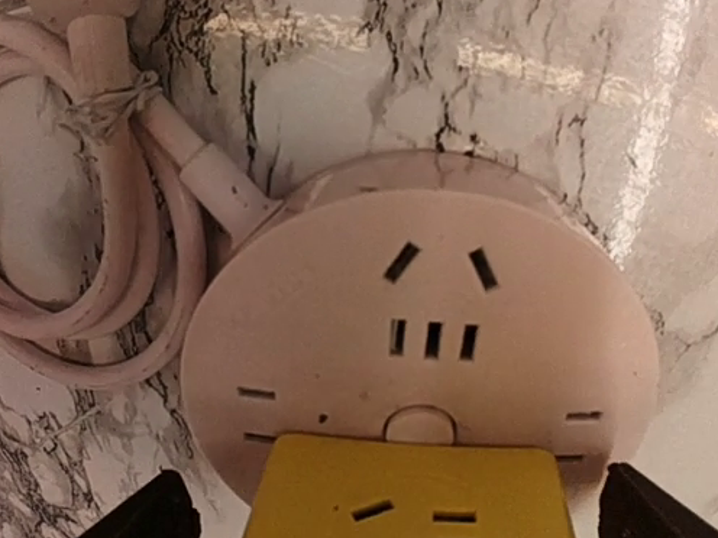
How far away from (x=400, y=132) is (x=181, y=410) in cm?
10.3

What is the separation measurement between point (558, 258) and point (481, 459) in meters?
0.042

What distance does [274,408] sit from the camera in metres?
0.095

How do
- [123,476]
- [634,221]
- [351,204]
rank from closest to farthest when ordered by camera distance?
1. [351,204]
2. [634,221]
3. [123,476]

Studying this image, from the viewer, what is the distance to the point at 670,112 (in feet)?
0.290

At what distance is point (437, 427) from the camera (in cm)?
9.1

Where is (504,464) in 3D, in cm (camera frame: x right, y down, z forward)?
(2.7, 3.8, 8.6)

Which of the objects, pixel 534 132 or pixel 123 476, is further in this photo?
pixel 123 476

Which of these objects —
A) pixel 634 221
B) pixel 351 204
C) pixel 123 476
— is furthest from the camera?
pixel 123 476

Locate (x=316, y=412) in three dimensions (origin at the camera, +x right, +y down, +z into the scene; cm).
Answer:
(-0.9, 2.8, 9.4)

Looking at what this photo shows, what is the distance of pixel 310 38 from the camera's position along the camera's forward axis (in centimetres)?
9.2

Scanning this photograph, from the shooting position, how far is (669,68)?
85 millimetres

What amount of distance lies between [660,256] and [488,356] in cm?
5.6

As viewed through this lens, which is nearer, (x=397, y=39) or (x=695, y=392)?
(x=397, y=39)

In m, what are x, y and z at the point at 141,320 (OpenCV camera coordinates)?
(-0.060, 0.014, 0.126)

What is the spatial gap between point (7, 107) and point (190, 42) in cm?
6.0

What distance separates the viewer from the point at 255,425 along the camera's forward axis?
0.319 feet

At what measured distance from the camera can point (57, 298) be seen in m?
0.127

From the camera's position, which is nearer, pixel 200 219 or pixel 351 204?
pixel 351 204

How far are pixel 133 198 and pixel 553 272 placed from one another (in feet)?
0.273

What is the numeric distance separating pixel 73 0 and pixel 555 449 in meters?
0.127

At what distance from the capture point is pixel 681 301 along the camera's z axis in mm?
107

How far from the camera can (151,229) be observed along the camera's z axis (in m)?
0.104
